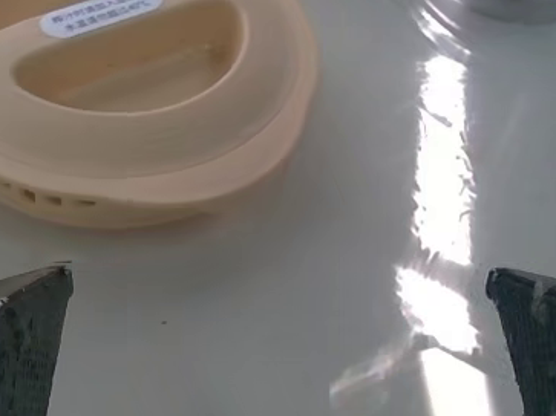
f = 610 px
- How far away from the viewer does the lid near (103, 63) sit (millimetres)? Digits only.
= 187
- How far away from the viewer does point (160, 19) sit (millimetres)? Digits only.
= 195
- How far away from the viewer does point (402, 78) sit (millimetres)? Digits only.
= 247
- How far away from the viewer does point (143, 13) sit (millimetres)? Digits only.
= 191
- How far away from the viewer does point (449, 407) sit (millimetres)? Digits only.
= 167
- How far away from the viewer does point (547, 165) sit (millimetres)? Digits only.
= 232
